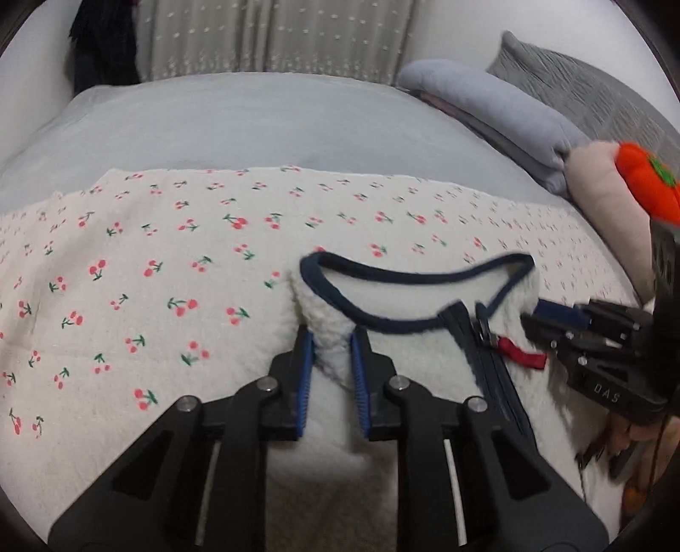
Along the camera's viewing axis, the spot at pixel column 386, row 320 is 5.1 in out.
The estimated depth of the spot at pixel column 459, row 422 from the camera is 2.6 in.
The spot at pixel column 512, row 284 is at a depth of 6.6 in.
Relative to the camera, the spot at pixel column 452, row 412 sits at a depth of 2.7 in.
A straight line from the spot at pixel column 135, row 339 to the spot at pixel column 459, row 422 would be 5.7 in long.
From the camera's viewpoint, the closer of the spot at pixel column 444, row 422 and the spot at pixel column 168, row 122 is the spot at pixel column 444, row 422.
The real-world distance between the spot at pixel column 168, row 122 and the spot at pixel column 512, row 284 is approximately 21.8 in.
